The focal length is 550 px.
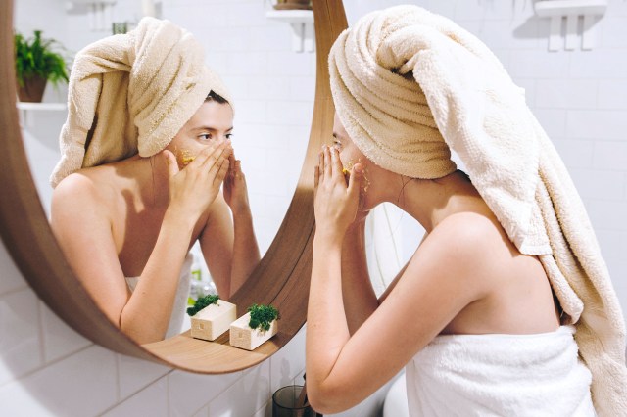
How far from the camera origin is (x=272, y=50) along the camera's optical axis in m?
1.10

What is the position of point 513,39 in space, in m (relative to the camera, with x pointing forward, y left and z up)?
(1.95, -0.71, 0.60)

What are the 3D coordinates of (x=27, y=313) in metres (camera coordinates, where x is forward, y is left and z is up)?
(0.59, 0.30, -0.11)

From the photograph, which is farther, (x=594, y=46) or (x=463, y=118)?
(x=594, y=46)

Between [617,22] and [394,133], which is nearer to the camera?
[394,133]

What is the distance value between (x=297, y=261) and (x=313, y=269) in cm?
27

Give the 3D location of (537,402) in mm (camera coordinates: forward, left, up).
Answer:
(821, -333, -290)

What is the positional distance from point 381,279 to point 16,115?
3.50ft

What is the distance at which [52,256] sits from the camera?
1.80 feet

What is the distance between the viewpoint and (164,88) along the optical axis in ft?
2.36

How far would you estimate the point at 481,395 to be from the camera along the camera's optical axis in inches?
32.1

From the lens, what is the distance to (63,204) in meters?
0.60

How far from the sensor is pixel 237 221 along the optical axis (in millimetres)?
1005

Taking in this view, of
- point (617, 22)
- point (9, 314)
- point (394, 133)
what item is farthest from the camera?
point (617, 22)

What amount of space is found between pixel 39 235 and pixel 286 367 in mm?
757

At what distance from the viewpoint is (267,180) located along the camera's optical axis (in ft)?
3.57

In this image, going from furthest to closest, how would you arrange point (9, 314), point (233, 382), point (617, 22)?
point (617, 22) → point (233, 382) → point (9, 314)

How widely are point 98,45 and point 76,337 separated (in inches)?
13.3

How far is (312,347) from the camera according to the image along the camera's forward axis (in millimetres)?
849

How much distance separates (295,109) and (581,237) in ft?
2.05

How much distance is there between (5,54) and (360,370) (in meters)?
0.59

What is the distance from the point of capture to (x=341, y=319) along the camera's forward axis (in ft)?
2.86

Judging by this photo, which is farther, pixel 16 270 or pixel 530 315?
pixel 530 315
